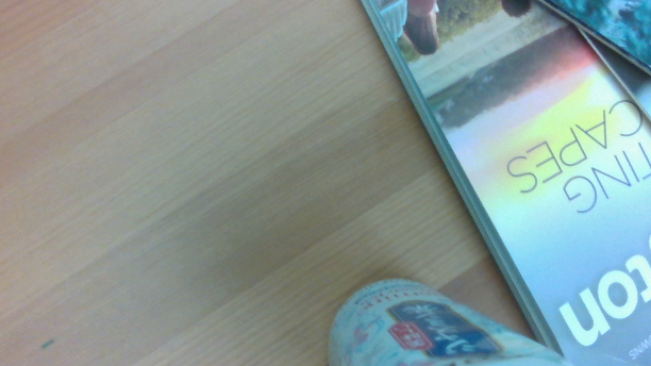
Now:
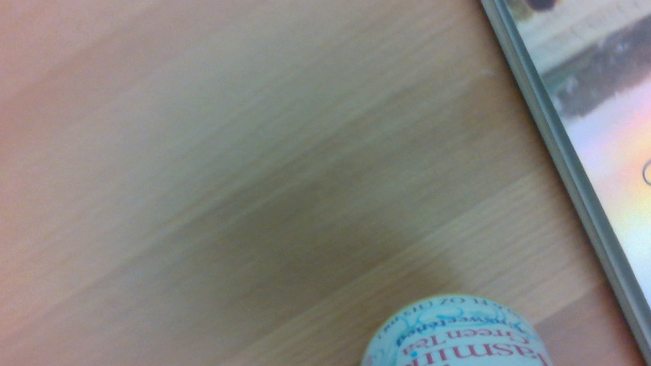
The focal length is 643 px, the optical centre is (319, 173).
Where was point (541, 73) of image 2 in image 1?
[427, 97]
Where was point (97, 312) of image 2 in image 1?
[88, 289]
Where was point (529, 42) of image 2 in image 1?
[417, 75]
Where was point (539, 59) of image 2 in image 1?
[425, 87]
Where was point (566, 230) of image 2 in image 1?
[456, 218]
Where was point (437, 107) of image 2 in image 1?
[355, 124]
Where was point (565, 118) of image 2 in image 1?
[445, 128]
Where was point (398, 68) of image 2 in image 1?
[324, 95]
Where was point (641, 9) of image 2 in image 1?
[499, 50]
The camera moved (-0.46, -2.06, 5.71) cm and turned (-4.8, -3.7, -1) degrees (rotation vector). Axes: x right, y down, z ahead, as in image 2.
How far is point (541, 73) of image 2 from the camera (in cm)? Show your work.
Match in image 1: (427, 97)
Lens distortion: small
Corrected for the turn = (427, 97) rotated by (4.8, 3.7, 1) degrees = (474, 43)
Shift in x = 474 - 541 = -67 px
Pixels from centre = 474 - 319 = 155 px
Depth = (focal length · move right - pixels from centre · move ahead) / shift = (643 · (-0.46) - 155 · 5.71) / (-67) = (-295.78 - 885.05) / (-67) = -1180.83 / (-67) = 17.6 cm
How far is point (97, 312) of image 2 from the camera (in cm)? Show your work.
Match in image 1: (88, 289)
Lens distortion: small
Corrected for the turn = (88, 289) rotated by (4.8, 3.7, 1) degrees = (135, 229)
Shift in y = 229 - 312 = -83 px
Pixels from centre = 229 - 173 = 56 px
Depth = (focal length · move down - pixels from centre · move ahead) / shift = (643 · (-2.06) - 56 · 5.71) / (-83) = (-1324.58 - 319.76) / (-83) = -1644.34 / (-83) = 19.8 cm
